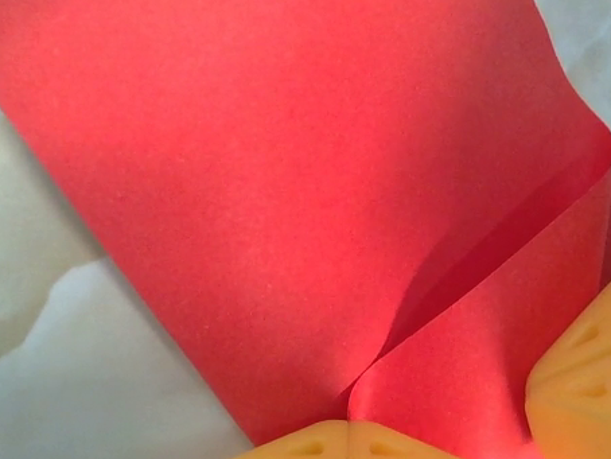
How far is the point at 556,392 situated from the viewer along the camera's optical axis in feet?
0.279

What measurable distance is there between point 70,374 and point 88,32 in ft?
0.164

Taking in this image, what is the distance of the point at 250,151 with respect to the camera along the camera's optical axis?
87mm

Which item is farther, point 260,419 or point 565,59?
point 565,59

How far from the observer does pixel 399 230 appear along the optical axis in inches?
3.78

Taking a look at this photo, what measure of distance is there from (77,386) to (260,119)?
0.050 m

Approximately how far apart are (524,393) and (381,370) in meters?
0.032

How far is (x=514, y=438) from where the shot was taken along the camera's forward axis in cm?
10.2

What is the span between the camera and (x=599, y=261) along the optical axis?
0.110m

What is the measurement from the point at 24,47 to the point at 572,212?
10.2 cm

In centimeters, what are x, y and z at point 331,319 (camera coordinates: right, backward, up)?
(0.5, -9.1, -1.6)

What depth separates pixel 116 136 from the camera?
0.081 metres

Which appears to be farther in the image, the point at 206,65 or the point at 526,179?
the point at 526,179

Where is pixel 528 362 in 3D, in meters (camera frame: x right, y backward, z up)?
(0.045, -0.102, -0.027)

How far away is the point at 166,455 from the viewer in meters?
0.085

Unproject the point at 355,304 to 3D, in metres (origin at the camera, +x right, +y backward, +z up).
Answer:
(0.009, -0.093, -0.013)

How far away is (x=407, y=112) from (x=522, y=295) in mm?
43

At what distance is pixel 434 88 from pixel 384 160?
17mm

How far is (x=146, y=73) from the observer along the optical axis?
0.268 feet

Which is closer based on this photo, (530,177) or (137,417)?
(137,417)

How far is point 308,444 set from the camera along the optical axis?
0.261ft
